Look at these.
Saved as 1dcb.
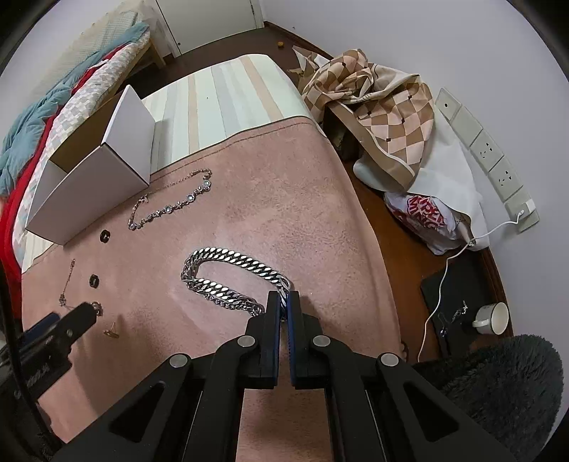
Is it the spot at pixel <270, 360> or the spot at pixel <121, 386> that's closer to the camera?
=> Measured from the camera, the closer of the spot at pixel <270, 360> and the spot at pixel <121, 386> is the spot at pixel <270, 360>.
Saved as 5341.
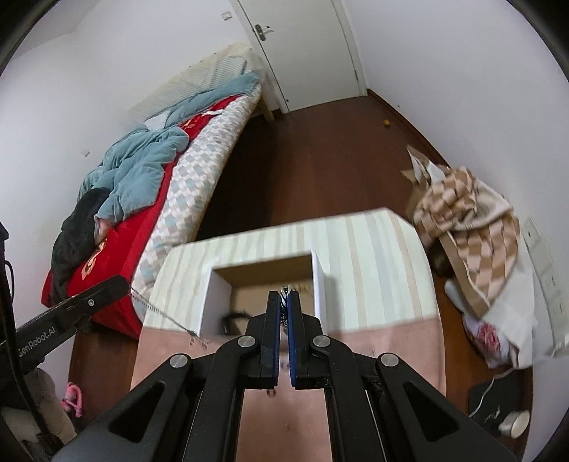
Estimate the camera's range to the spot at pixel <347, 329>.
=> The range from the camera to the spot at pixel <347, 329> is 11 inches.
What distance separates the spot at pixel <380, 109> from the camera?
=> In this image, the depth of the spot at pixel <380, 109> is roughly 59 inches.
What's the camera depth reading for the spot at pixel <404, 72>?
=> Measured from the camera, the spot at pixel <404, 72> is 34 inches away.
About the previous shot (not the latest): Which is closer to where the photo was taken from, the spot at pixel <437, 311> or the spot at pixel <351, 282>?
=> Of the spot at pixel <437, 311> and the spot at pixel <351, 282>, the lower depth value goes to the spot at pixel <351, 282>.
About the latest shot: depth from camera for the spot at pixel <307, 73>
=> The camera is separated from the spot at pixel <307, 73> by 65 inches.
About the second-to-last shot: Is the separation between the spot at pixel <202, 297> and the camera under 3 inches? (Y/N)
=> N
